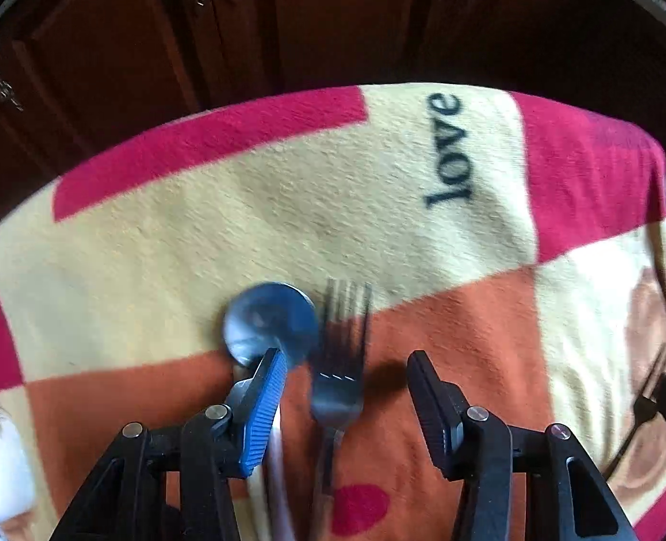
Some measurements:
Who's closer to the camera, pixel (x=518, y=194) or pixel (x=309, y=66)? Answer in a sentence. It looks like pixel (x=518, y=194) is nearer.
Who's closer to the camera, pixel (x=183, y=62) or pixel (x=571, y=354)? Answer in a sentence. It looks like pixel (x=571, y=354) is nearer.
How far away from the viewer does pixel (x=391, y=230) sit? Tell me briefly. Depth: 125 millimetres.
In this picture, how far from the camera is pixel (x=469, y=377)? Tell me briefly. Estimated at 122 millimetres.
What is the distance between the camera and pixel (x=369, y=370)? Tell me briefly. Roughly 123 millimetres from the viewpoint.
